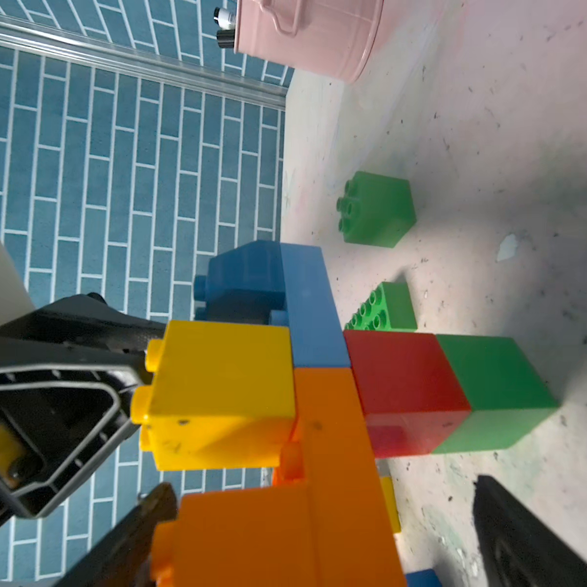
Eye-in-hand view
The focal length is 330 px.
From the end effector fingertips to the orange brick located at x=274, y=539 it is three centimetres.
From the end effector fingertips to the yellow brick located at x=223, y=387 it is four centimetres.
